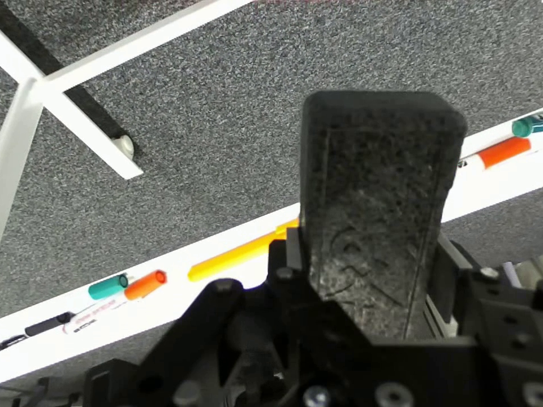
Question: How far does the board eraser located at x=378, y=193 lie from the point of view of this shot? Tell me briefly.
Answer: It's about 13cm away.

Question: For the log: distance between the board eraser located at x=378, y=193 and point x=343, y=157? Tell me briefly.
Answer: Around 2cm.

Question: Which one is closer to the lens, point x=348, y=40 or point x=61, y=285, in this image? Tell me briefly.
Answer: Should be point x=348, y=40.

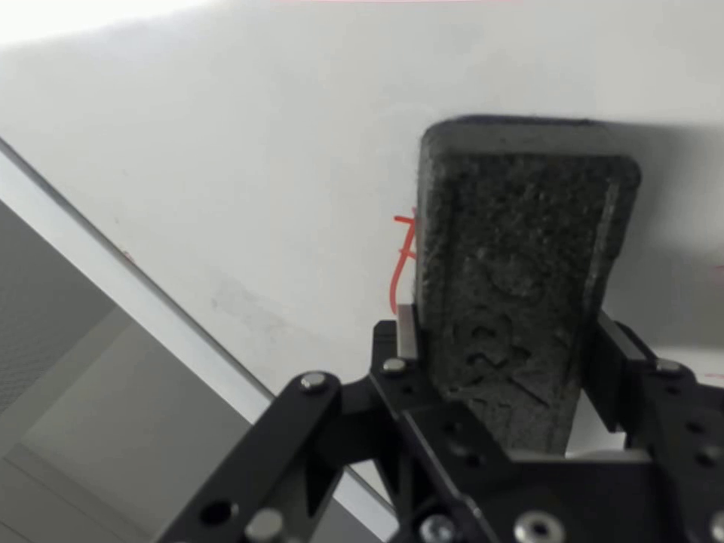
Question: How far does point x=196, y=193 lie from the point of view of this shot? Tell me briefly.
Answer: It's about 19cm away.

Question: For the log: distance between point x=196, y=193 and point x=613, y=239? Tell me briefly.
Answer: Around 14cm.

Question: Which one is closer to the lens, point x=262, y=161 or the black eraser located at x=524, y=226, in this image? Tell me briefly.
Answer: Should be the black eraser located at x=524, y=226.

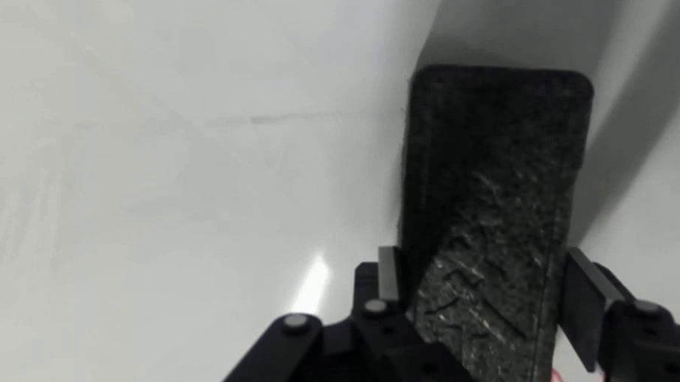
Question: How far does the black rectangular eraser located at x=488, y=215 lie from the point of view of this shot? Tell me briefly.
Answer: It's about 15cm away.

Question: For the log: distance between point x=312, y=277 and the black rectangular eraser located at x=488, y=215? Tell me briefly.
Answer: Around 7cm.

